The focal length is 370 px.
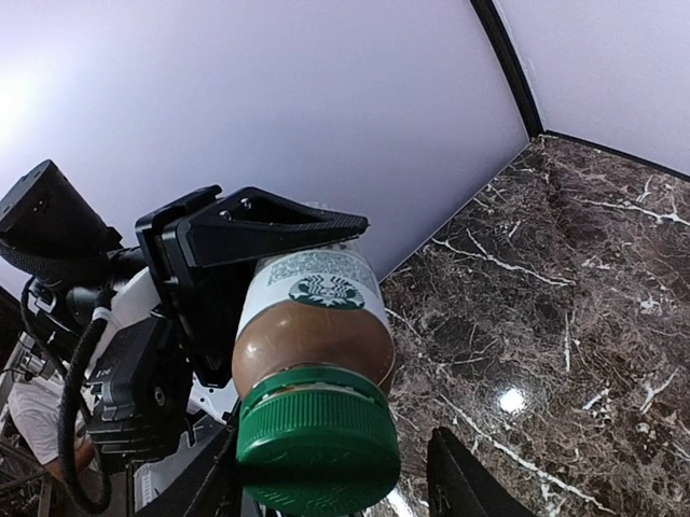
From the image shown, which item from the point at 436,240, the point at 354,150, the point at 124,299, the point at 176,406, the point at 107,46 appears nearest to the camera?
the point at 176,406

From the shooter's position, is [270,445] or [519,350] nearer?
[270,445]

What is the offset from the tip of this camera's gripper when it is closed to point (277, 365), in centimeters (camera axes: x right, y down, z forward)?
(-1.6, -2.4, 0.2)

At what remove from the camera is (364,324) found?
0.11 m

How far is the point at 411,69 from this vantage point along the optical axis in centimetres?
57.9

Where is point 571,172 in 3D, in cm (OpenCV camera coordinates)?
(42.9, -15.7, 56.3)

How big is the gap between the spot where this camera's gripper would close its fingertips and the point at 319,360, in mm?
26

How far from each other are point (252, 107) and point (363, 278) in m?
0.47

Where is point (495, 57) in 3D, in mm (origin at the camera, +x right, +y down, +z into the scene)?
(325, -409, 623)

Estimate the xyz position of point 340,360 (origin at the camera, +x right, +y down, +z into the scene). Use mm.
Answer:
(1, 27, 97)

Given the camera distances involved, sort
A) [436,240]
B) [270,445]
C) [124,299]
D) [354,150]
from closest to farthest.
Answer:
[270,445] < [124,299] < [354,150] < [436,240]

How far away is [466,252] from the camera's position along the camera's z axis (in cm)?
60.6

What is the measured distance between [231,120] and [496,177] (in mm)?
507

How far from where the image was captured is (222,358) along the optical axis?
0.588ft

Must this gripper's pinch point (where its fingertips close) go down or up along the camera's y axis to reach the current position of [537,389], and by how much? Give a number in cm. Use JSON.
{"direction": "down", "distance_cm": 10.9}

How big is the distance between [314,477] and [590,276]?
1.677 feet

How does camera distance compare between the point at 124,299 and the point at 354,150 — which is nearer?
the point at 124,299

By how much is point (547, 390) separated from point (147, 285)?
43.9cm

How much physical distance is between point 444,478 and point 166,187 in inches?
21.75

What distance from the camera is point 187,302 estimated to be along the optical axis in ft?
0.54

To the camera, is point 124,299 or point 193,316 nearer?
point 124,299

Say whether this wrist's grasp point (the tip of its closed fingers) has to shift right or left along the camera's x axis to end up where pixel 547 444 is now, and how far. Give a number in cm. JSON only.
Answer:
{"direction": "right", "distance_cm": 24.3}

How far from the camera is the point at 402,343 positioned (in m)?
0.57

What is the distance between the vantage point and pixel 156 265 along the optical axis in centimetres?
16.2

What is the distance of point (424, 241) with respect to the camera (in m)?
0.75

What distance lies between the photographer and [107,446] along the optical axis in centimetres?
9.5

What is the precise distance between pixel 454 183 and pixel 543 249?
0.838ft
